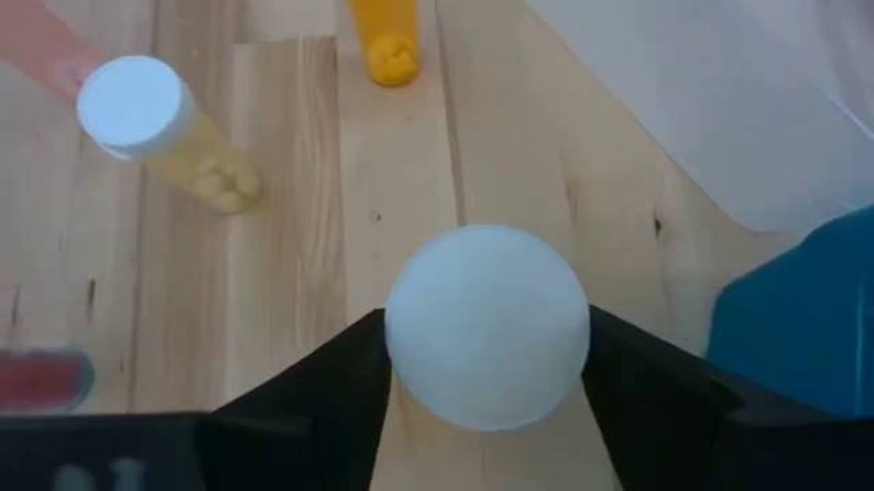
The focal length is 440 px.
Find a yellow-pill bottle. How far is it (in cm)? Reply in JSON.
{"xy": [144, 122], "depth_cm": 11.1}
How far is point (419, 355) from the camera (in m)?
0.09
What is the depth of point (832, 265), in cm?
10.8
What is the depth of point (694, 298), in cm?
16.4
